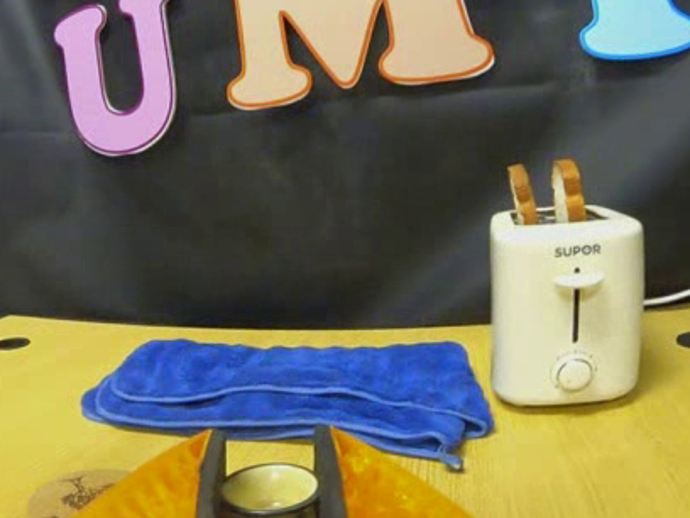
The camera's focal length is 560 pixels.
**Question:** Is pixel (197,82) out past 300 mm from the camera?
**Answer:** yes

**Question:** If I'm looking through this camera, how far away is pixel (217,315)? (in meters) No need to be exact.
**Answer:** 0.81 m.

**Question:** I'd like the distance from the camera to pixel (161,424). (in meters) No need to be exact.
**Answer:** Estimated at 0.42 m.

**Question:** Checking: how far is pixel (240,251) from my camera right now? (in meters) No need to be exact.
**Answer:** Depth: 0.79 m.

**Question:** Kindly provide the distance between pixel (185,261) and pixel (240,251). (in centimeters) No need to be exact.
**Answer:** Best guess: 10 cm.

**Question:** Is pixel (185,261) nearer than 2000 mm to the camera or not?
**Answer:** yes

